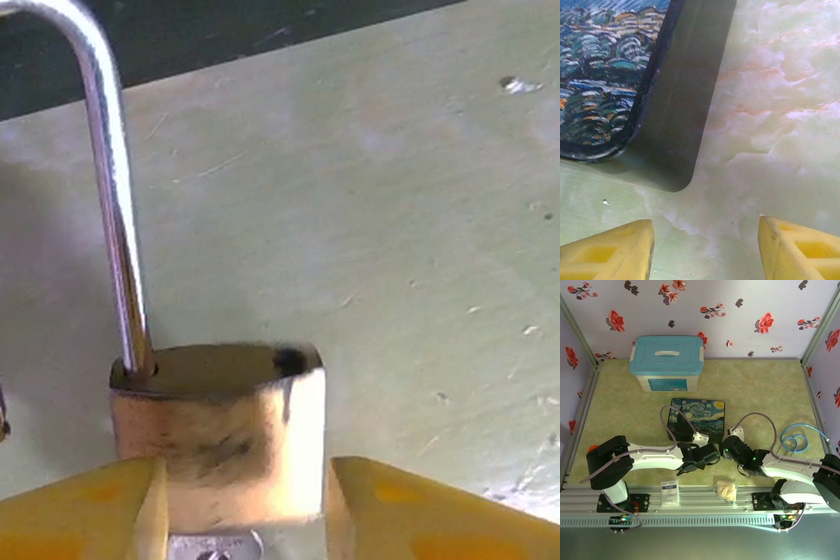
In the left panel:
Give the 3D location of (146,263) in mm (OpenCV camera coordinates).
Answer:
(-23, -3, 120)

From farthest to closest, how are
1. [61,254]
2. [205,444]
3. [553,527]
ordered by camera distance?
[61,254]
[205,444]
[553,527]

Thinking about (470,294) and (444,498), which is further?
(470,294)

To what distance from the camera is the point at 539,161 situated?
0.382 feet

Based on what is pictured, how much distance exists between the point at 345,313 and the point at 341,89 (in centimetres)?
3.8

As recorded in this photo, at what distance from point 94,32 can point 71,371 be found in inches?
2.58

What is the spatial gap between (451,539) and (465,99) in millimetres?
73

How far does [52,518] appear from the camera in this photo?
0.238 feet

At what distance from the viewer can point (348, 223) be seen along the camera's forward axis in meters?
0.118

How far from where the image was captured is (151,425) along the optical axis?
0.100 meters

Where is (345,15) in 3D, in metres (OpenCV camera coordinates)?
(0.011, -0.043, 0.111)

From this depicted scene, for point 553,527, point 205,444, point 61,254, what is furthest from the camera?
point 61,254

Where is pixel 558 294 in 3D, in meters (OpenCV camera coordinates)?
(0.045, 0.002, 0.116)

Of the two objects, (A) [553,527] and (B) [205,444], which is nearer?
(A) [553,527]

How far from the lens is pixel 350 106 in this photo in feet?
0.387

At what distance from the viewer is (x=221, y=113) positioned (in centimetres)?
11.9

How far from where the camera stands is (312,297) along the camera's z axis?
11.8cm

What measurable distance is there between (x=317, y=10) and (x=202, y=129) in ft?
0.093

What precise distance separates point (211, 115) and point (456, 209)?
45 millimetres

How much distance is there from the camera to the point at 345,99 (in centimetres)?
11.8

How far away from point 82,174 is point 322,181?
1.67 inches

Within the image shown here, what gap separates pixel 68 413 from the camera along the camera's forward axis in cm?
12.0
